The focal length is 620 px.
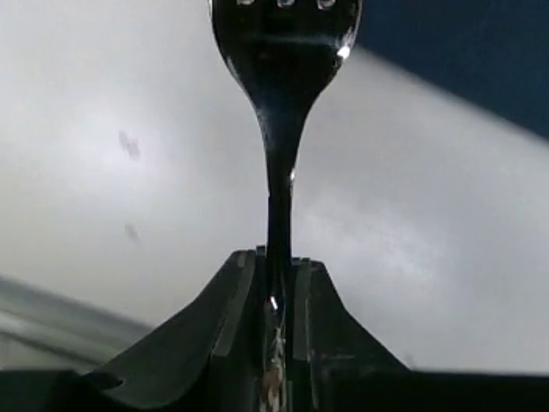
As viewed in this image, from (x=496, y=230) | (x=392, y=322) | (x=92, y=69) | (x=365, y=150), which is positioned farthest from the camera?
(x=392, y=322)

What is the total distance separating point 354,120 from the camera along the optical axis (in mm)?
254

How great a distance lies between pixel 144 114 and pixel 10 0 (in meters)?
0.063

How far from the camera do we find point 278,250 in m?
0.133

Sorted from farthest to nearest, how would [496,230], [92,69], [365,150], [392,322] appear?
1. [392,322]
2. [496,230]
3. [365,150]
4. [92,69]

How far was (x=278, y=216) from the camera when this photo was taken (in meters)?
0.132

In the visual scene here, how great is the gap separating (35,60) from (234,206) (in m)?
0.099

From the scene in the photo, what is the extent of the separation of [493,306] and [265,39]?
22.8cm

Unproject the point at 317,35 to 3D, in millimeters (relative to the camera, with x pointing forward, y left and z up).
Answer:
(121, -9, 34)

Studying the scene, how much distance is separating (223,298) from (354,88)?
0.511 feet

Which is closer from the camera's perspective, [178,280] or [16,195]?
[16,195]

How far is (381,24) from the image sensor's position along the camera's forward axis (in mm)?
234

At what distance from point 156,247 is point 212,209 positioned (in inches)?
1.24

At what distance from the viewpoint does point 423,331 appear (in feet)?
1.005

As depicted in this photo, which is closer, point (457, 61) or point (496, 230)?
point (457, 61)

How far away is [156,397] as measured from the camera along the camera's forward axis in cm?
6.8

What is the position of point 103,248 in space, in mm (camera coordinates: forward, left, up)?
(277, 76, -19)

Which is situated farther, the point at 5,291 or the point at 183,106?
the point at 5,291

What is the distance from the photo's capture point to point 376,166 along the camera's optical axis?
10.40 inches

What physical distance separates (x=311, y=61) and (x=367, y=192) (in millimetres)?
153

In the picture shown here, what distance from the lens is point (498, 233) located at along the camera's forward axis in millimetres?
283

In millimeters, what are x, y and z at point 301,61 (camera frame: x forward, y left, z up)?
(122, -6, 29)

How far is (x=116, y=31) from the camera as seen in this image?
23.5 centimetres
